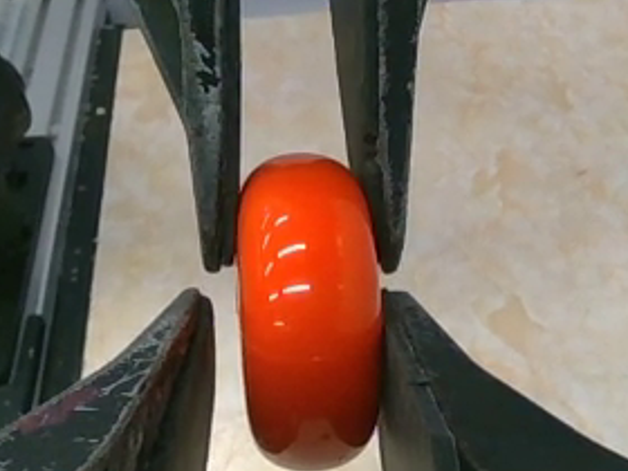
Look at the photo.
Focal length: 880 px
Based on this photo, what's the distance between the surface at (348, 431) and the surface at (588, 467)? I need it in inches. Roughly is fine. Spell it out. two inches
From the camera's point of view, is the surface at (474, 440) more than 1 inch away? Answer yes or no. yes
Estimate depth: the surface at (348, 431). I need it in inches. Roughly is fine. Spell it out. five inches
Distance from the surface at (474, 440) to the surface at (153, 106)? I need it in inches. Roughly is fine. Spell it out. twenty-three inches
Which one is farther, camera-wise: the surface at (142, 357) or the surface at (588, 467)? the surface at (142, 357)
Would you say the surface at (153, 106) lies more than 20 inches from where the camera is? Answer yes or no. yes
